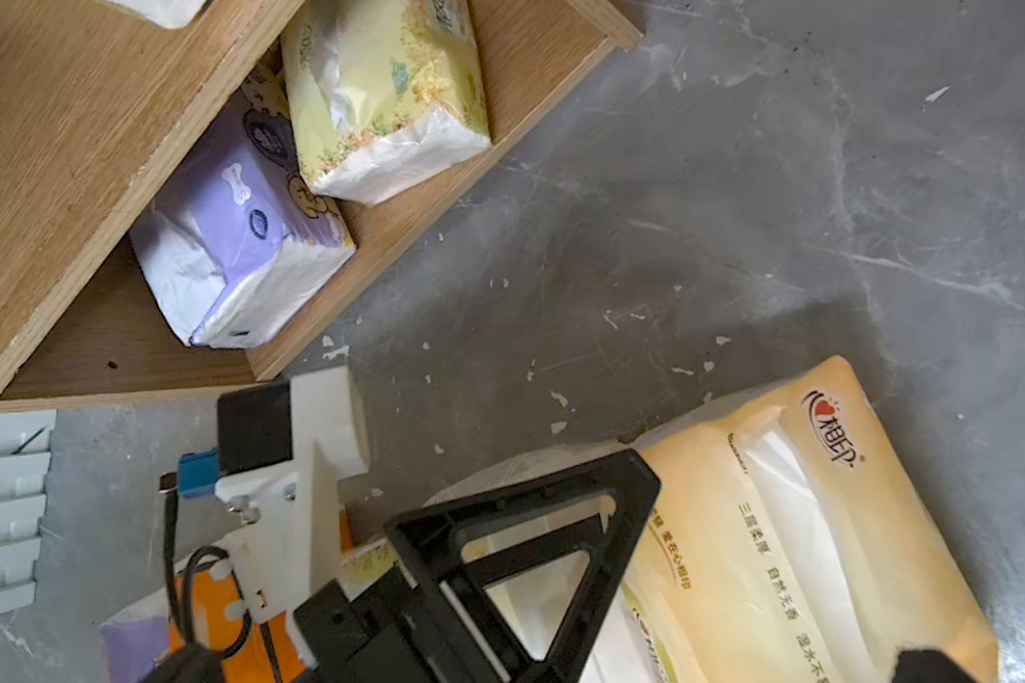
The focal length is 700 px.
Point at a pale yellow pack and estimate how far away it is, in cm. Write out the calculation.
Pixel: (789, 575)
Edge pixels: (666, 672), (935, 527)
Size in pixels = sqrt((935 - 666)^2 + (672 - 527)^2) = 306 px
True size ≈ 11.2 cm
Depth = focal length * true size / size in pixels = 700 * 11.2 / 306 = 25.6 cm
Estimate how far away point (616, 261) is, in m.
0.351
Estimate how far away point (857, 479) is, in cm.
24.6
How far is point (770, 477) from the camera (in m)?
0.260
